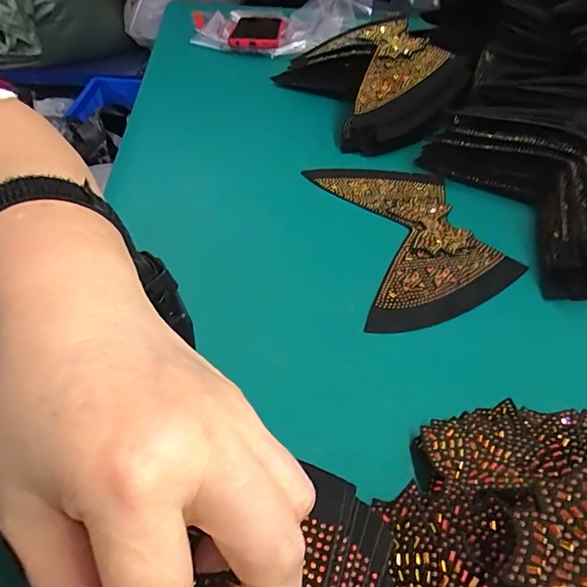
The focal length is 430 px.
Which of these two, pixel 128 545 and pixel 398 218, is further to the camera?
pixel 398 218

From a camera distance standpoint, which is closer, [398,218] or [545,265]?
[545,265]

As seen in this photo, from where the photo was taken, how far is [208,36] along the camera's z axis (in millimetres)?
701

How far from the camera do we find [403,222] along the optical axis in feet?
1.33

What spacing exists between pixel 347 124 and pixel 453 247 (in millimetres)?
206

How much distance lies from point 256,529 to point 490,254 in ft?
1.10

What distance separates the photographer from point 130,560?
0.11 metres

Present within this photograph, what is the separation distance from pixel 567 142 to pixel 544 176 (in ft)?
0.11

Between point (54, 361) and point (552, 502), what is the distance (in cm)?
19.1

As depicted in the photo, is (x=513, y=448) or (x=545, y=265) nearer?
(x=513, y=448)

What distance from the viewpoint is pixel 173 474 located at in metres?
0.11

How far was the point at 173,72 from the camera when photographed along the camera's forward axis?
70.0 centimetres

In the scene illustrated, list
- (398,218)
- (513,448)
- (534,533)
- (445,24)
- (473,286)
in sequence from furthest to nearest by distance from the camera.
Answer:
1. (445,24)
2. (398,218)
3. (473,286)
4. (513,448)
5. (534,533)

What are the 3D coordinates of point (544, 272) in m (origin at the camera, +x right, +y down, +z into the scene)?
(0.205, -0.018, 0.353)

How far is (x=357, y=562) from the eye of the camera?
0.17 metres

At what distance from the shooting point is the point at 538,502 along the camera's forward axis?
176 mm

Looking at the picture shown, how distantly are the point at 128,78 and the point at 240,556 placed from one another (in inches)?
88.27

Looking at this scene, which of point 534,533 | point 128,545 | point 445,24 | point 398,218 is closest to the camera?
point 128,545

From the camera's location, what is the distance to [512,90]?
436 mm

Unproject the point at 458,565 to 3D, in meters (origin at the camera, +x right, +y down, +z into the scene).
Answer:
(0.069, 0.113, 0.181)

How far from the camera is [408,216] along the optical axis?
0.41 m

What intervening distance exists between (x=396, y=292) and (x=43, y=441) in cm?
27.0

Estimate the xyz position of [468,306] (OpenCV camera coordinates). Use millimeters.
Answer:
(136, 10, 337)
